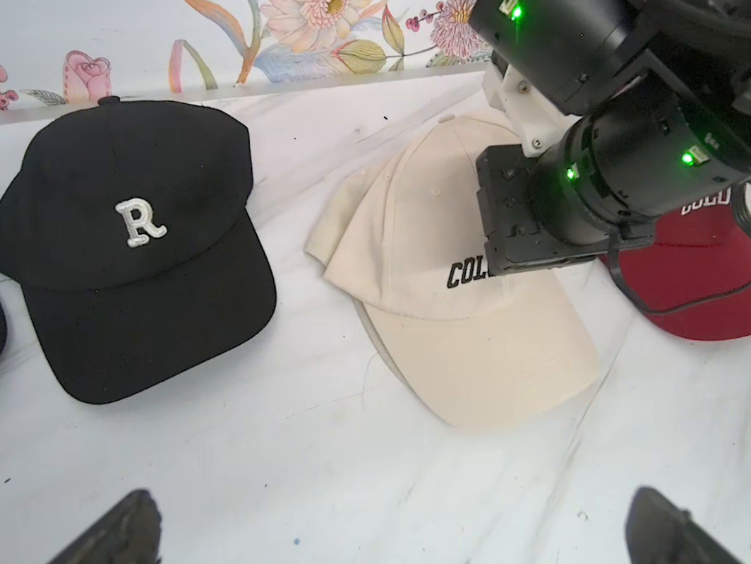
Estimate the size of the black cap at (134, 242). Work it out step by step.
True size ≈ 19.8 cm
Edge pixels: (74, 112), (191, 366)
Size in pixels = sqrt((191 - 74)^2 + (366 - 112)^2) = 280 px
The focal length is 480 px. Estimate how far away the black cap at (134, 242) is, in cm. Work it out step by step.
Distance from the camera = focal length * true size / size in pixels = 480 * 19.8 / 280 = 33.9 cm
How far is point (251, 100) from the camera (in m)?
0.53
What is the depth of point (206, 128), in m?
0.38
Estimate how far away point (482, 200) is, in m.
0.28
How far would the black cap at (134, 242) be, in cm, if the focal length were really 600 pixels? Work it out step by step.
Distance from the camera = focal length * true size / size in pixels = 600 * 19.8 / 280 = 42.4 cm
